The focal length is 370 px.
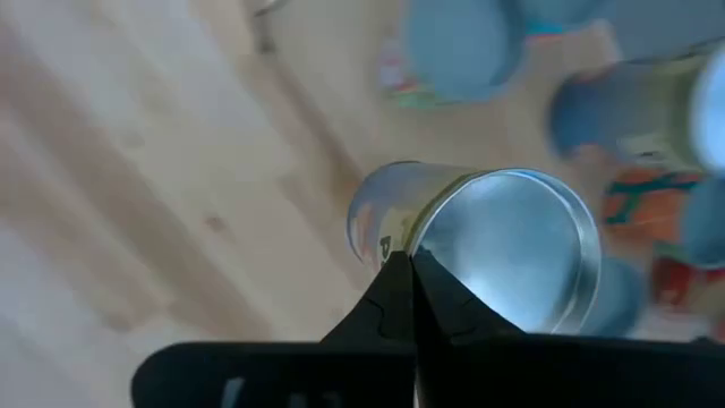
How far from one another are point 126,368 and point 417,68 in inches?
11.28

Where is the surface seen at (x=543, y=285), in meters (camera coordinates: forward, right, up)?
(0.130, 0.063, -0.028)

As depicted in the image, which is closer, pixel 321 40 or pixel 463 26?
pixel 463 26

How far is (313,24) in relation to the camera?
0.211 m

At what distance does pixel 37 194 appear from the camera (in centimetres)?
23.3

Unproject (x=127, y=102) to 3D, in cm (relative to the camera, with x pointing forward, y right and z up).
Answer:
(23.5, -15.4, 6.8)

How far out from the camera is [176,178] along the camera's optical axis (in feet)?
0.822

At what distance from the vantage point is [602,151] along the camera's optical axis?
22.8cm

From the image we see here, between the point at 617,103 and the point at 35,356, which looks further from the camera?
the point at 35,356

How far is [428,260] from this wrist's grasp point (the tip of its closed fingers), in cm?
1.4

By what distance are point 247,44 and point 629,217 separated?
0.292m

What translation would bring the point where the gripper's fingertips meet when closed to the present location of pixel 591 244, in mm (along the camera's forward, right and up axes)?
(18, 69, 6)

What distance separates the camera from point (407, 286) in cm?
8.0

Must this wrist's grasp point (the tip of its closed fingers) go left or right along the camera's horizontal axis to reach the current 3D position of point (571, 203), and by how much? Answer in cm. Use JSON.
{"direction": "right", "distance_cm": 6.0}

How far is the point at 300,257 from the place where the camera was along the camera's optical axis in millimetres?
281

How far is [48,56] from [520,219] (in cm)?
28.2

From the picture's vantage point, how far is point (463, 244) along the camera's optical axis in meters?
0.123

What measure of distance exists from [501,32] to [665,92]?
0.084 metres

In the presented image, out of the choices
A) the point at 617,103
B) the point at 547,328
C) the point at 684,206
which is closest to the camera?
the point at 547,328

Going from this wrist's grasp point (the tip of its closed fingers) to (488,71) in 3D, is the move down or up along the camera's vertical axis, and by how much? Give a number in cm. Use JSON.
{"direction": "up", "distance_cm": 8.7}

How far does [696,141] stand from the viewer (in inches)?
6.67

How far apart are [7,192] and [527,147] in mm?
343

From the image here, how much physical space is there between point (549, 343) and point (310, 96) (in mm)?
250

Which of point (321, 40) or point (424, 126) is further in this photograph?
point (424, 126)

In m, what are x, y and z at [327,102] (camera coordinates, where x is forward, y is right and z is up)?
(0.222, -0.023, 0.064)

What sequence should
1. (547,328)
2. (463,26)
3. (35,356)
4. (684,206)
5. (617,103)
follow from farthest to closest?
(35,356) > (684,206) > (617,103) > (463,26) > (547,328)

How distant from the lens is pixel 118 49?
229 millimetres
